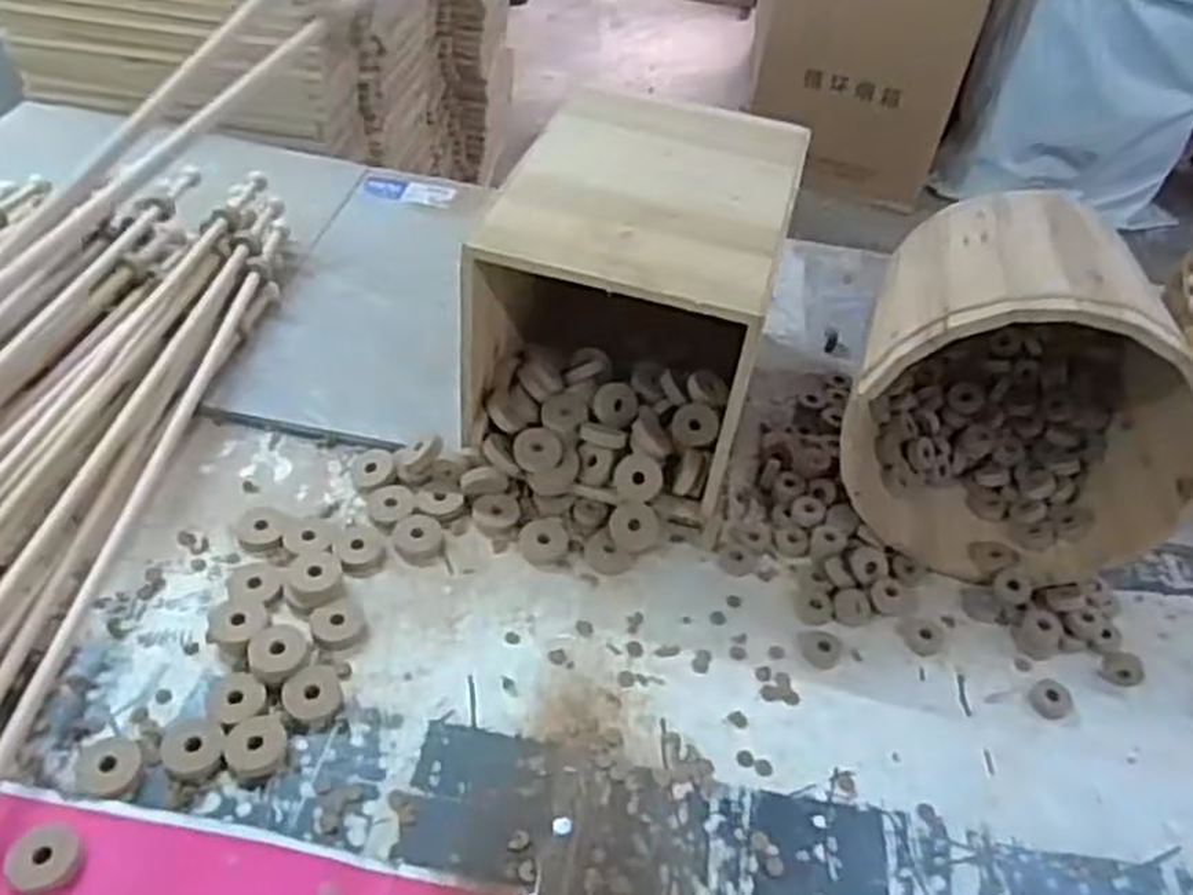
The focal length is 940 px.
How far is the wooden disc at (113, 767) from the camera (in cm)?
54.4
